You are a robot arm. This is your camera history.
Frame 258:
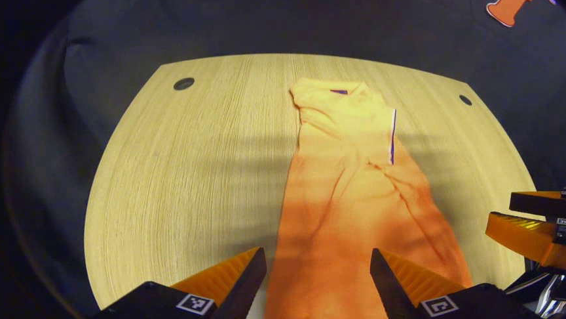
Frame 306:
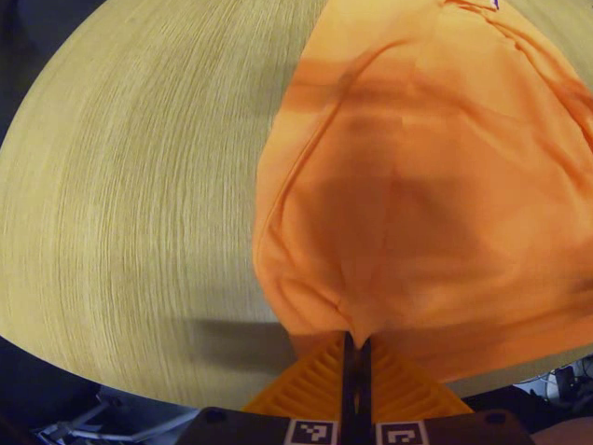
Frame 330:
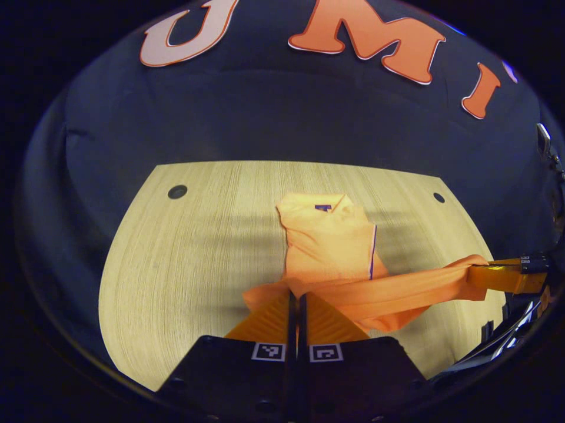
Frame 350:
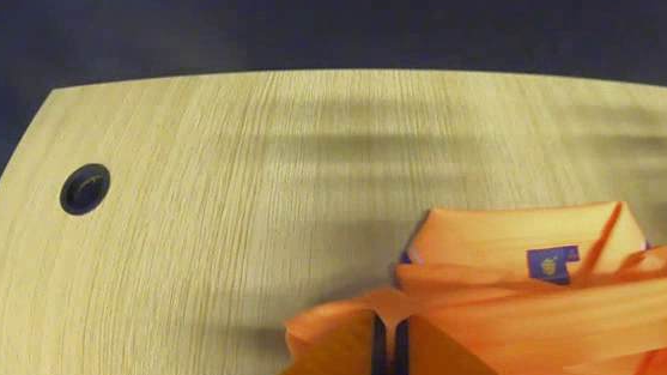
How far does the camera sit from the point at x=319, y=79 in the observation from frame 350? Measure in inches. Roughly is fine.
About 14 in
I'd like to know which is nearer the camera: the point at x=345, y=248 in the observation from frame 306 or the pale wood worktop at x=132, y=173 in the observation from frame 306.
The point at x=345, y=248 in the observation from frame 306
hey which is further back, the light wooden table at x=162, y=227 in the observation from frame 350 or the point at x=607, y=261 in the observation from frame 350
The light wooden table at x=162, y=227 in the observation from frame 350
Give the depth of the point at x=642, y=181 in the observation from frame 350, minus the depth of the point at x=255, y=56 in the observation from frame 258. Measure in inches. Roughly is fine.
-9 in
